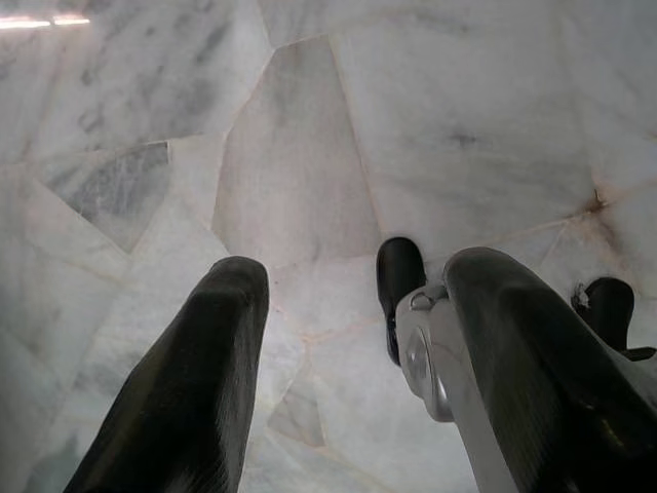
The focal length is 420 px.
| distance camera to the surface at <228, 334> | 2.6 inches |
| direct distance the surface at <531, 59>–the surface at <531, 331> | 26.0 inches |
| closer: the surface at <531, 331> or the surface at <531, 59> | the surface at <531, 331> |
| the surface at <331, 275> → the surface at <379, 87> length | 11.6 inches |
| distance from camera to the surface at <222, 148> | 25.9 inches |
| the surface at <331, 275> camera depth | 25.7 inches |
